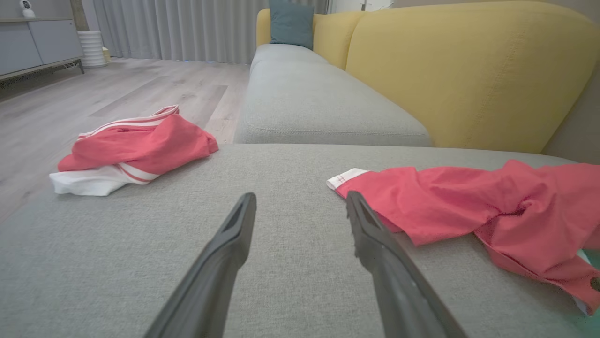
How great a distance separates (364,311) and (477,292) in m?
0.105

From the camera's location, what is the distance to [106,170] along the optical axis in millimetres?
270

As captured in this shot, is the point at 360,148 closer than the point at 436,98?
Yes

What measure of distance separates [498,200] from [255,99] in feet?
2.174

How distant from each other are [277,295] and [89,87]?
2.584 m

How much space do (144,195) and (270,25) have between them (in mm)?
2659

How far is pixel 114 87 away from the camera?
6.186ft

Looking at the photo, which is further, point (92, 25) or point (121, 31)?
point (121, 31)

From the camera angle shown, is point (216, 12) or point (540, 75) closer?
point (540, 75)

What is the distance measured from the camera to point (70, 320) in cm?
15.4

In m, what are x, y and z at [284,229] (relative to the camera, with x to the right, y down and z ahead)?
(-0.016, 0.052, 0.233)

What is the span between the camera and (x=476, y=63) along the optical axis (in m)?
0.562

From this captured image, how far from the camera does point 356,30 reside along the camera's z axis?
1.354m

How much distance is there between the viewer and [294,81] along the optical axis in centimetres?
86.3

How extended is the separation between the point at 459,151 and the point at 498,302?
348mm

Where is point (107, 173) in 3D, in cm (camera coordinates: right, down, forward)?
(-23.2, -0.6, 26.9)

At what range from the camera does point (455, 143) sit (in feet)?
2.101

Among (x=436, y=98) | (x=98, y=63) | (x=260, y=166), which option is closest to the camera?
(x=260, y=166)

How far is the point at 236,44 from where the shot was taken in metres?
3.206

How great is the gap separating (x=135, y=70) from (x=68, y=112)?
4.621 ft

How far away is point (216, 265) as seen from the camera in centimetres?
6.8

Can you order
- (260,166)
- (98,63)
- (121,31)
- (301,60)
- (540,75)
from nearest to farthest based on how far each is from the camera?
1. (260,166)
2. (540,75)
3. (301,60)
4. (98,63)
5. (121,31)

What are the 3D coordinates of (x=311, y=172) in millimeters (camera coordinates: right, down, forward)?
(16, -9, 328)
